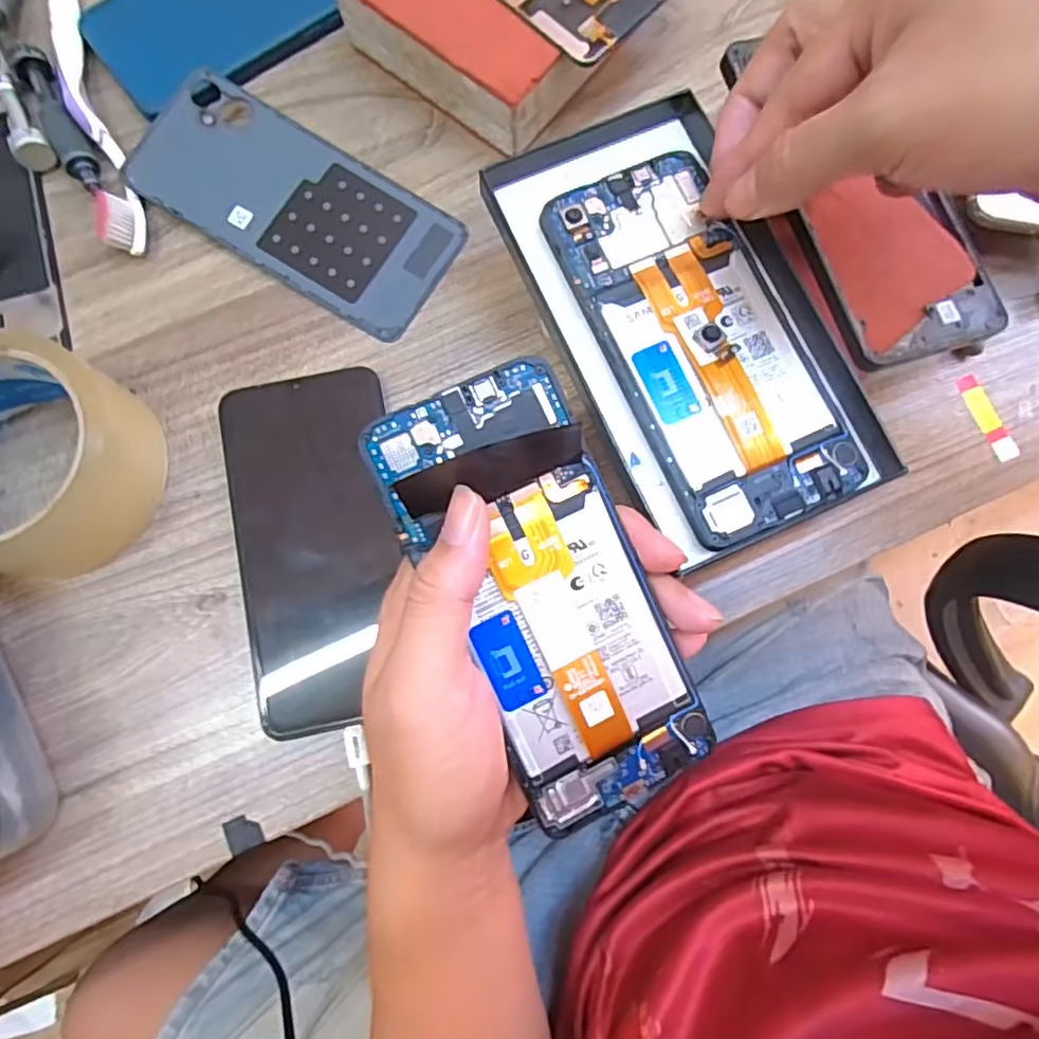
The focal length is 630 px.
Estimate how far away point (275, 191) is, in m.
0.31
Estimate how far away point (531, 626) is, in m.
0.21
